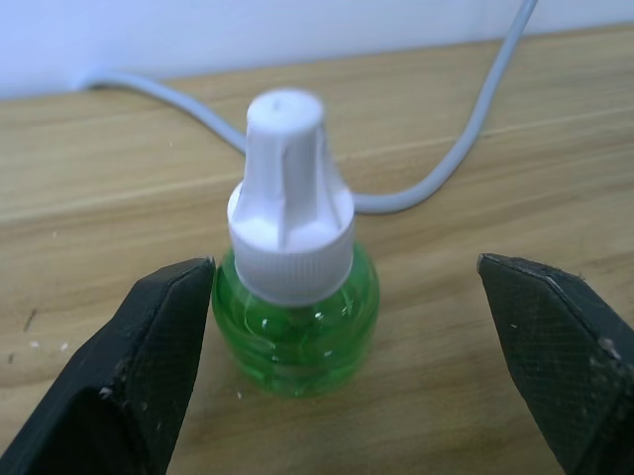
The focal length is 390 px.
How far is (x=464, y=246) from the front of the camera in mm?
138

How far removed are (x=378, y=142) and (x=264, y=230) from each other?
123mm

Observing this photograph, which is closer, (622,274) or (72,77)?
(622,274)

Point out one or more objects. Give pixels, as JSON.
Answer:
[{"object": "grey cable", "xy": [473, 130]}]

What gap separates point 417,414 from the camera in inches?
3.97

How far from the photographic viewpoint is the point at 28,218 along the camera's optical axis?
155mm

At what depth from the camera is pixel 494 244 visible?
138 mm

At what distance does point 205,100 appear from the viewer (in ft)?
0.713

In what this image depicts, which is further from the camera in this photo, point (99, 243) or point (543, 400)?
point (99, 243)

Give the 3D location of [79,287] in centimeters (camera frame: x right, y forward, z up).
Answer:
(-7.9, 13.1, -1.7)

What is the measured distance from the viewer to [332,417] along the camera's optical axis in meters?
0.101

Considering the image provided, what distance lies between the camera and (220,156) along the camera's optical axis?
0.179 m

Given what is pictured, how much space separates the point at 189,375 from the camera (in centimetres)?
8.0

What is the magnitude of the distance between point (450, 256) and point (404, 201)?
0.029 meters

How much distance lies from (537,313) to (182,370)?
70mm

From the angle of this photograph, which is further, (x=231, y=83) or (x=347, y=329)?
(x=231, y=83)

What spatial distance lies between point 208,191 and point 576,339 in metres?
0.137

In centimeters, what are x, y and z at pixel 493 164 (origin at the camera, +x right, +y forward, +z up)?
(7.8, 16.9, 3.1)
